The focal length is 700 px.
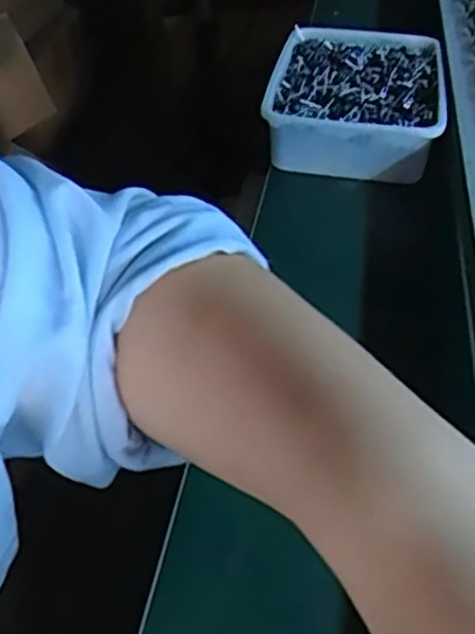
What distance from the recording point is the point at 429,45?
0.631m

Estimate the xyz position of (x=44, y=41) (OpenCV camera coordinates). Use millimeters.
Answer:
(-492, -701, 1720)

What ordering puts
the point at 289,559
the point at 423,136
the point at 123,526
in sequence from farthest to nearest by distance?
the point at 423,136 → the point at 123,526 → the point at 289,559

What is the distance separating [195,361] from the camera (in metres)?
0.236

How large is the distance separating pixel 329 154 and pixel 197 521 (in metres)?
0.328

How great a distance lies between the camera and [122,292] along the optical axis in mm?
248

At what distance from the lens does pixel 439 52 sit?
0.621 meters

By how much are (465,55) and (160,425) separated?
49.4cm

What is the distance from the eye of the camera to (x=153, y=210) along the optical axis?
268 millimetres

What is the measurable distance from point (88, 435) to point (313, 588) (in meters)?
0.109

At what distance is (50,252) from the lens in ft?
0.794

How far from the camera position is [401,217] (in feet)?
1.834

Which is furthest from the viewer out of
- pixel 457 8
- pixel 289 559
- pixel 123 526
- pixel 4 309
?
pixel 457 8

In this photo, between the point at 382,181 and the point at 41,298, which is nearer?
the point at 41,298

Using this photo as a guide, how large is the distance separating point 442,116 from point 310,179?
0.111 meters

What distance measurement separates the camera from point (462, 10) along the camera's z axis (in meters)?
0.695

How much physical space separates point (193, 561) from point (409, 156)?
0.348m

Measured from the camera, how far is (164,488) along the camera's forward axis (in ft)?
1.353

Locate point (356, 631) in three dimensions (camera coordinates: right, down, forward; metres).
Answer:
(0.045, 0.119, 0.273)

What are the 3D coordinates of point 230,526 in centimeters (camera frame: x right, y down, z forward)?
(-0.3, 9.1, 31.0)

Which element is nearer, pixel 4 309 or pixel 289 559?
pixel 4 309

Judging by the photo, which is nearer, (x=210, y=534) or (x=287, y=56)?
(x=210, y=534)

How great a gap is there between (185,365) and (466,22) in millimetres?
573
